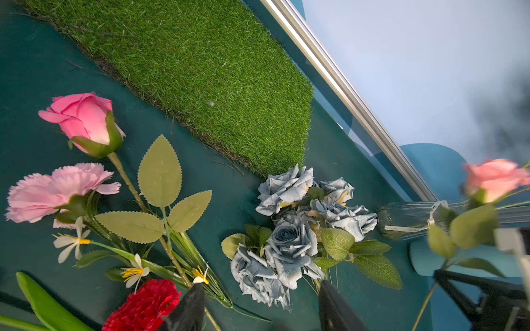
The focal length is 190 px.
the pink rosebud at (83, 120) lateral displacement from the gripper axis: 160 millimetres left
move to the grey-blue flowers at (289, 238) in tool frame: 38 millimetres right; 92 millimetres down; 125 millimetres forward
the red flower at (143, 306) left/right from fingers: 104 millimetres left
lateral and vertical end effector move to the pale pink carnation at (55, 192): 164 millimetres left; 13 millimetres up
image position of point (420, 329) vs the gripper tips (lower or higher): lower
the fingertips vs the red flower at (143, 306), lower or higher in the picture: higher
